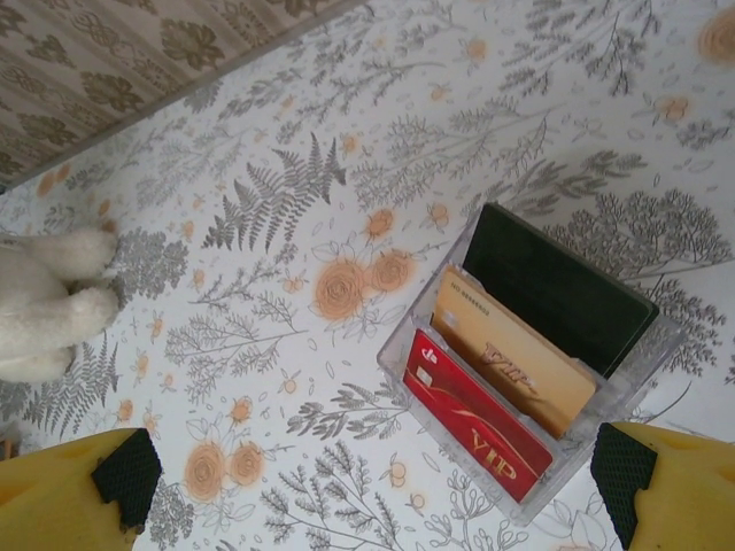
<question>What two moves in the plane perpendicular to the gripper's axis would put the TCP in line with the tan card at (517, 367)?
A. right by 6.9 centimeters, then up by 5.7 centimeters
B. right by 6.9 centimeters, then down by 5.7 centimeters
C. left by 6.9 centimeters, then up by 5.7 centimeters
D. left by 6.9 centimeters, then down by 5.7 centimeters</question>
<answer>B.</answer>
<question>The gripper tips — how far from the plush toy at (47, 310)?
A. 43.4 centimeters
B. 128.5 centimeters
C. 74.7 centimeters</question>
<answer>A.</answer>
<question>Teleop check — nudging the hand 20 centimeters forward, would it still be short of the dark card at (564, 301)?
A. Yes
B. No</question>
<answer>B.</answer>
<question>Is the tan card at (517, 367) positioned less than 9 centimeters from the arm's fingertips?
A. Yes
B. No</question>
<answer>B.</answer>
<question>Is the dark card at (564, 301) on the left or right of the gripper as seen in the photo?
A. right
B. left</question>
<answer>A.</answer>
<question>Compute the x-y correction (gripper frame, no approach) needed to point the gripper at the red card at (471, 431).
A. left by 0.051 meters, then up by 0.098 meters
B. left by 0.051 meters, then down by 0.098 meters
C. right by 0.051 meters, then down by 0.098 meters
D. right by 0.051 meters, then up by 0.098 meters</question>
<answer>C.</answer>
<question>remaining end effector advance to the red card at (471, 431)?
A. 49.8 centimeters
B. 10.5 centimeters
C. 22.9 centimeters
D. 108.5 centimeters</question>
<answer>B.</answer>
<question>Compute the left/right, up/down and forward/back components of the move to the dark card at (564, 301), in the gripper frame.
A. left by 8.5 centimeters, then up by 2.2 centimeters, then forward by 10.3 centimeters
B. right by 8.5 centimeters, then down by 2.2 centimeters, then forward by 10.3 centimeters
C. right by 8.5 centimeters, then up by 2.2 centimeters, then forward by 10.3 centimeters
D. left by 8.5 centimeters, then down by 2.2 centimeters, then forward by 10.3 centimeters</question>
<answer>B.</answer>
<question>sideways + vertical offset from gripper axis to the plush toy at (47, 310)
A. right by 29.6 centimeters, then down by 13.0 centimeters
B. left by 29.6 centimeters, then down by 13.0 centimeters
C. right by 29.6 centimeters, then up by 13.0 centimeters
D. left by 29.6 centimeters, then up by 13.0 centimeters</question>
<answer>B.</answer>
